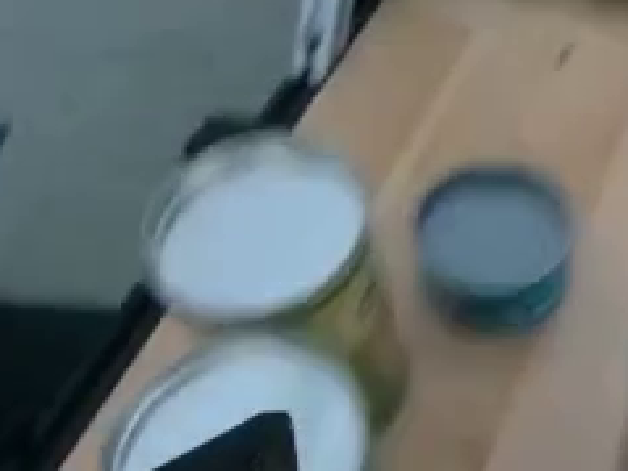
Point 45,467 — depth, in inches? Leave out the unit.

13.6

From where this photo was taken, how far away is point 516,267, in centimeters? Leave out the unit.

31.4

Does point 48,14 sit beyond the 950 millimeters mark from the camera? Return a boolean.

True

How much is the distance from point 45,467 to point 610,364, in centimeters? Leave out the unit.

21.8

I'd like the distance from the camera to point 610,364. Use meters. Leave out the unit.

0.312

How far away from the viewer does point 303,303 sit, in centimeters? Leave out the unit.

24.7

